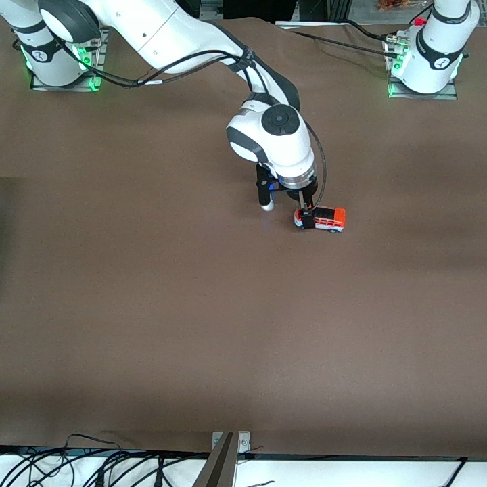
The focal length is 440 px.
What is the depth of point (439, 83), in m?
1.212
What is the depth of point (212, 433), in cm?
96.3
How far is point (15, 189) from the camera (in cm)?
115.7
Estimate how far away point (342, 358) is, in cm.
101.6
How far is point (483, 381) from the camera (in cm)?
100.2
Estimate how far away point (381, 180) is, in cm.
116.1
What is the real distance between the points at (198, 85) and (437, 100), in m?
0.672
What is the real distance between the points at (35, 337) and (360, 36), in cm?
121.2
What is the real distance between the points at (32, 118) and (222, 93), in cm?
53.1
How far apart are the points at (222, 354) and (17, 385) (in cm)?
46.5
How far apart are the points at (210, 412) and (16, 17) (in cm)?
101.2
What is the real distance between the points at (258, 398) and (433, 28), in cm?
98.0
